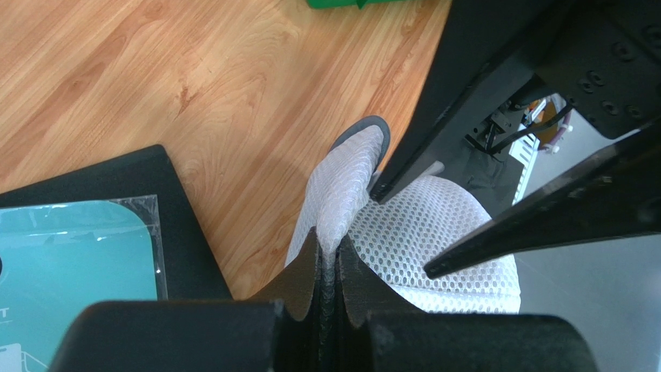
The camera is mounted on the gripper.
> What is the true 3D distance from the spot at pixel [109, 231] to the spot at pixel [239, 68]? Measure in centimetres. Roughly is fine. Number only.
16
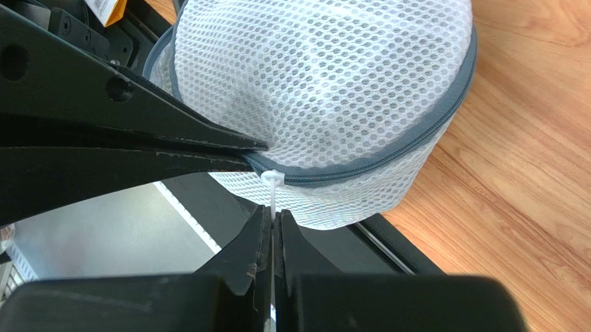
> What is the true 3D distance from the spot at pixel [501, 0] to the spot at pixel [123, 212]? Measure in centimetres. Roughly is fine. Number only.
43
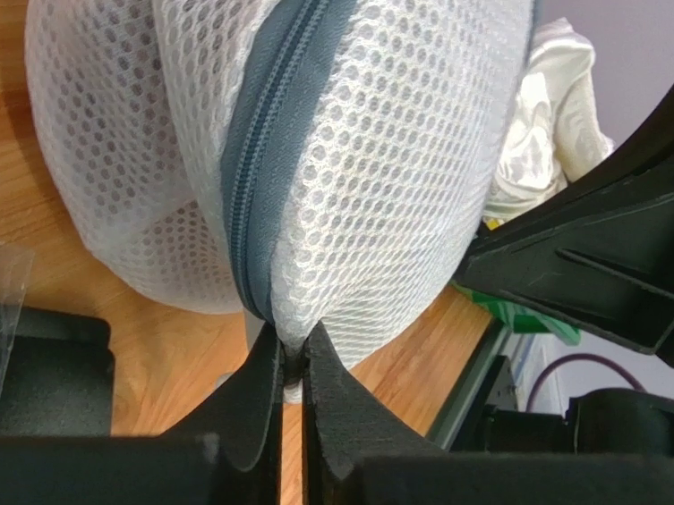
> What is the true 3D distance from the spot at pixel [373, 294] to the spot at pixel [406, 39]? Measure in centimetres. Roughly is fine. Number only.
6
